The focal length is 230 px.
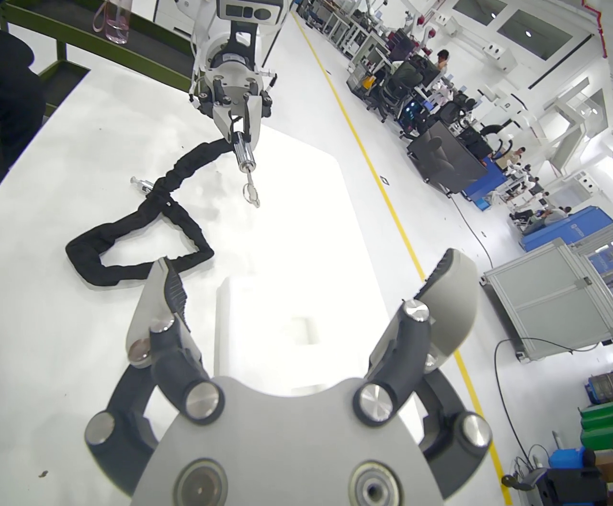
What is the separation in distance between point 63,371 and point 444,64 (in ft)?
18.86

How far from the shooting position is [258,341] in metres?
0.27

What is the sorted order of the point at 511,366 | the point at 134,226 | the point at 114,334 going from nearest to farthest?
the point at 114,334, the point at 134,226, the point at 511,366

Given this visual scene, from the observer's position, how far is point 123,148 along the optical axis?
13.77 inches

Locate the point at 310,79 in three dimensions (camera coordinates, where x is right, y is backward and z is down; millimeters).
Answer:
(201, -3380, -2492)

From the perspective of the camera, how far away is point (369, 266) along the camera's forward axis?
1.633ft

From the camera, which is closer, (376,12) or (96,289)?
(96,289)

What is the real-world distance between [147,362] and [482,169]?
4.38 m

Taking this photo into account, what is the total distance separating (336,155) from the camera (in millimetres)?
2410

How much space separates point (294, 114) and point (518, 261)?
2823mm

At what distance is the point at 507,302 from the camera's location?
226.6 centimetres

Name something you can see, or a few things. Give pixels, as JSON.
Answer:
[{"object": "key", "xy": [252, 191]}]

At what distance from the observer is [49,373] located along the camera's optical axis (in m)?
0.19

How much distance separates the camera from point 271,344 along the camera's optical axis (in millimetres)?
272

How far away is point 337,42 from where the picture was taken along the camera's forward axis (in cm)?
478.6

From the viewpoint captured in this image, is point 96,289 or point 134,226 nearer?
point 96,289

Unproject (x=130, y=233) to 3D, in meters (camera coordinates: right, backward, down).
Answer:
(-0.213, -0.291, -0.014)

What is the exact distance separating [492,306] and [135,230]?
3270 millimetres
